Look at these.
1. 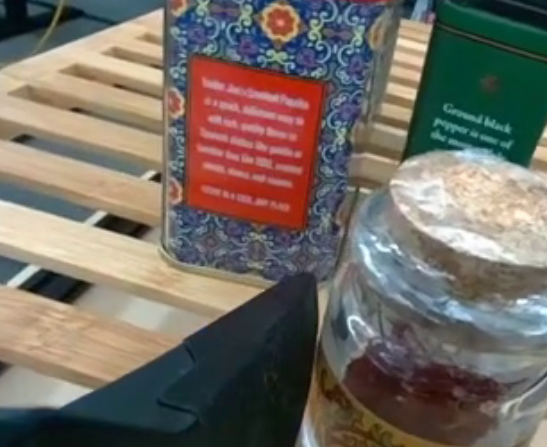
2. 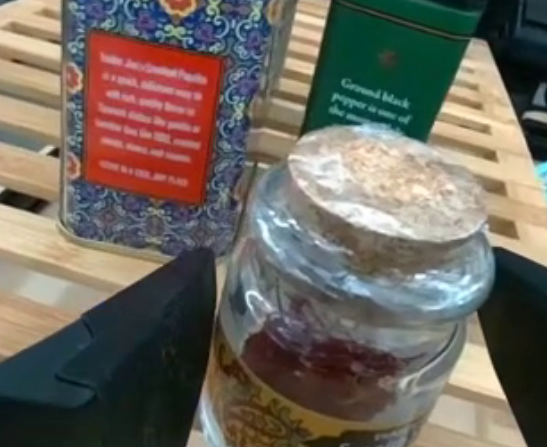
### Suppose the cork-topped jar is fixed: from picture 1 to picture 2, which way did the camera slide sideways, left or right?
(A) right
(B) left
(A) right

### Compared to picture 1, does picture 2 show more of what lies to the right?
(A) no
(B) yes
(B) yes

